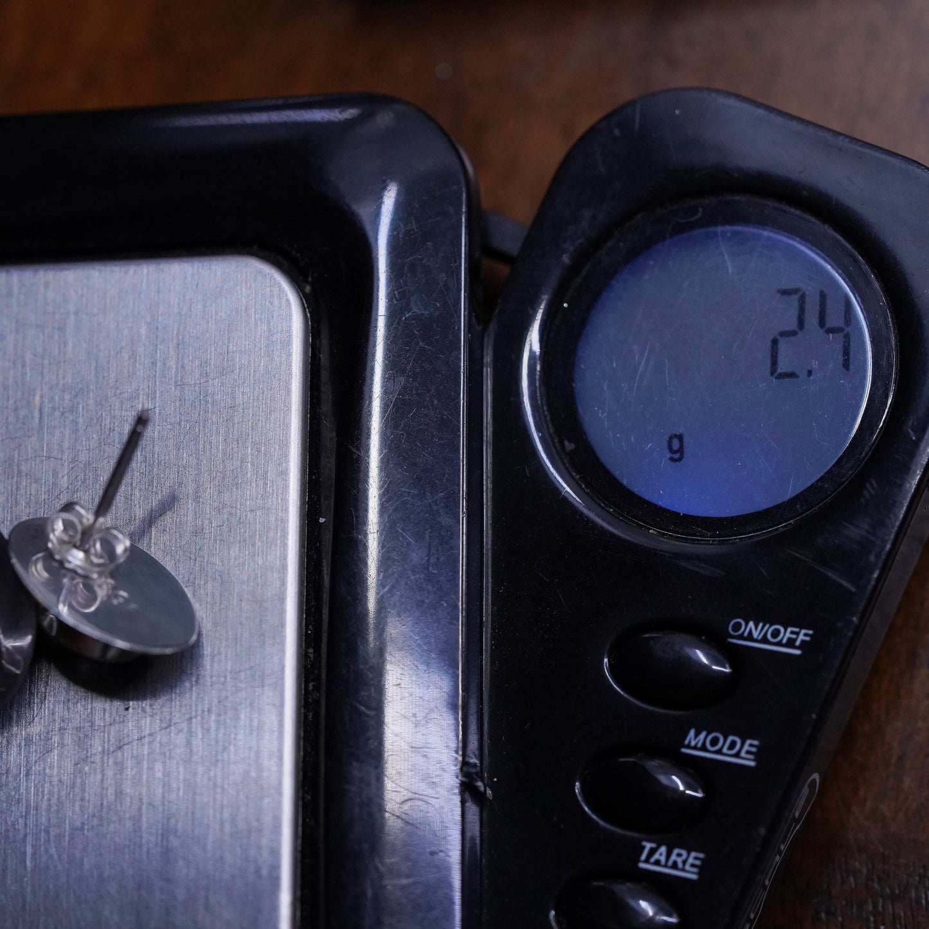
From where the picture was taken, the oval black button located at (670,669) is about 9.2 centimeters away.
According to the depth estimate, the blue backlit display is 9.6 centimeters from the camera.
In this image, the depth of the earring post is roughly 9.2 centimeters.
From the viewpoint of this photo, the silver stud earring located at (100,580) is 9.1 centimeters away.
